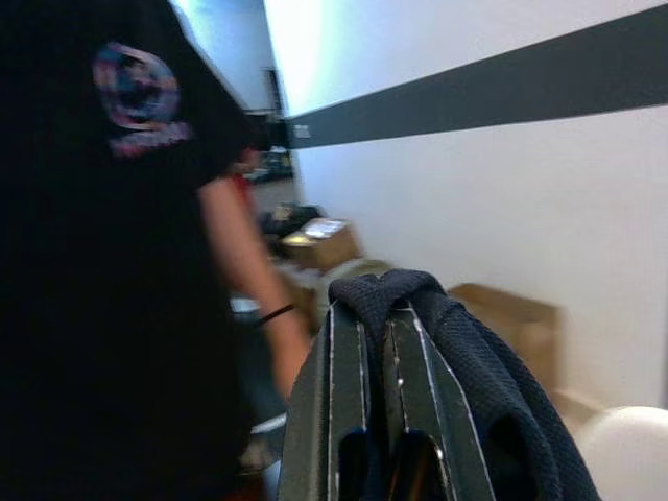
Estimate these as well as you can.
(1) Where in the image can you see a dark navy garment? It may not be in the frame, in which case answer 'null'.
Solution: [459, 356]
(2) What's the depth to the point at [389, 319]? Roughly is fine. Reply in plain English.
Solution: Measured from the camera, the point at [389, 319] is 9 cm away.
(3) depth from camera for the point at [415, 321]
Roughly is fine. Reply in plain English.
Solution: Measured from the camera, the point at [415, 321] is 9 cm away.
